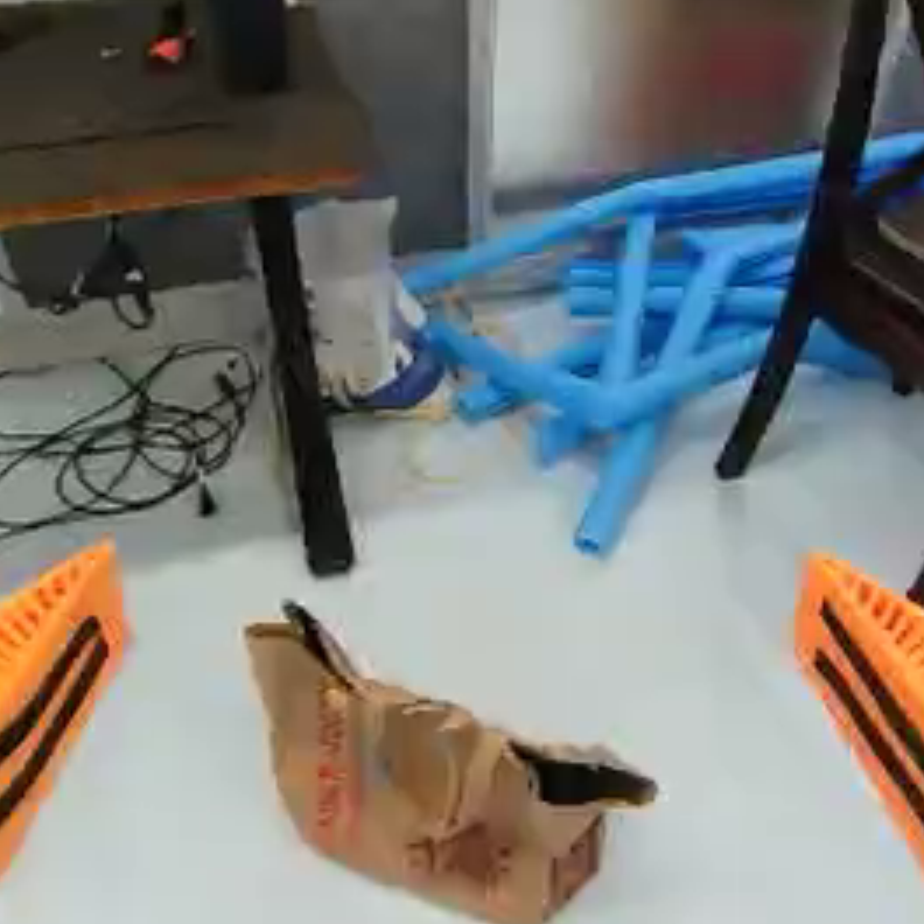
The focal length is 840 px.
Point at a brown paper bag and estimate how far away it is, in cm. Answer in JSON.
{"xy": [449, 810], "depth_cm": 78.8}
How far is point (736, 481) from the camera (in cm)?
136.2
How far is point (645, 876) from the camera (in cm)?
91.8
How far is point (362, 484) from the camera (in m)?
1.354
